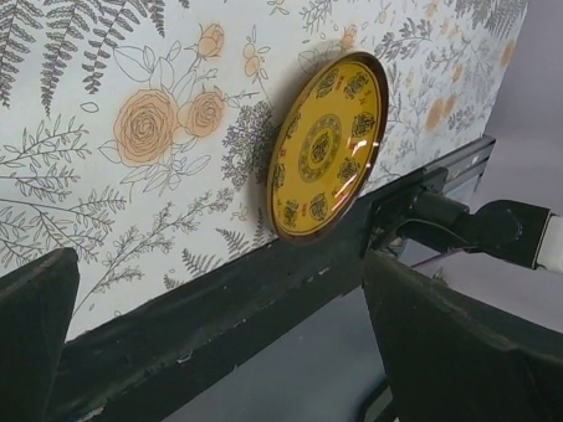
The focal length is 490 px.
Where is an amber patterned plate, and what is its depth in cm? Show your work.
Location: (334, 127)
Edge pixels: (290, 239), (364, 54)
Size in pixels = sqrt((364 - 290)**2 + (239 - 54)**2) = 199 px
Physical size ~ 14.6 cm
Distance = focal length * physical size / size in pixels = 490 * 14.6 / 199 = 35.9 cm
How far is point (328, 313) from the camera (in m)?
0.542
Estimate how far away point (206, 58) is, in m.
0.257
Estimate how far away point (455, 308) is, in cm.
9.4
